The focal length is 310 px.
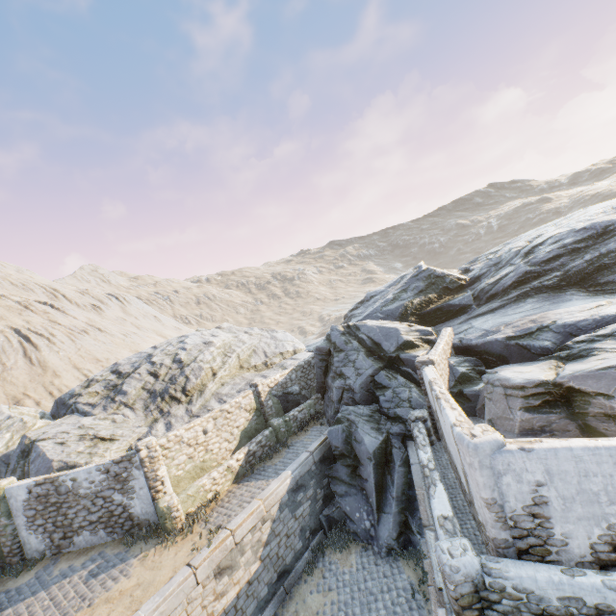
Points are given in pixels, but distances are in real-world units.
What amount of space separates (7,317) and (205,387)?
45.6m

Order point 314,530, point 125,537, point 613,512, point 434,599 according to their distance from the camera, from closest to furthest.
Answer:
1. point 613,512
2. point 434,599
3. point 125,537
4. point 314,530

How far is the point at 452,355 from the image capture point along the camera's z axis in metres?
15.6

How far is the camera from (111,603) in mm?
8781

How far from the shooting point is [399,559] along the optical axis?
11180mm

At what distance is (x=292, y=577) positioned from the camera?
37.7ft

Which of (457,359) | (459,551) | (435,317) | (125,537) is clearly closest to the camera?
(459,551)

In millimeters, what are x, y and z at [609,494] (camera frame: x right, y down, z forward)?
(5078, 3134, 5184)

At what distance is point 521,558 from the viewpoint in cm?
582

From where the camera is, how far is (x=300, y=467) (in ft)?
42.6

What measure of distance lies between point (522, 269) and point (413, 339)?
801 centimetres

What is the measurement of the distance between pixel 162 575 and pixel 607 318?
17.4m

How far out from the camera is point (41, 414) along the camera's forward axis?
66.3 ft

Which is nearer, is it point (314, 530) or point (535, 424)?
point (535, 424)

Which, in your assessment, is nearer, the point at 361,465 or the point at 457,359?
the point at 361,465

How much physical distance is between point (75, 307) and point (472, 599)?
77.9 meters

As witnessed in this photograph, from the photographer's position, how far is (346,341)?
671 inches

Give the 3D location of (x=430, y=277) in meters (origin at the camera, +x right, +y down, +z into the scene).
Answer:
(8.47, -2.09, 21.27)

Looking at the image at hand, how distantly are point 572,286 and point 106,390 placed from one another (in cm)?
2818

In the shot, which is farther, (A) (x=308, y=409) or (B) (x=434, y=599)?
(A) (x=308, y=409)

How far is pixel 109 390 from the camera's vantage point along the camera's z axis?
20.8m

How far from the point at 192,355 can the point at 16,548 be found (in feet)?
41.3

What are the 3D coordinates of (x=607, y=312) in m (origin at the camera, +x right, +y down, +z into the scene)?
(11.27, 0.16, 11.58)
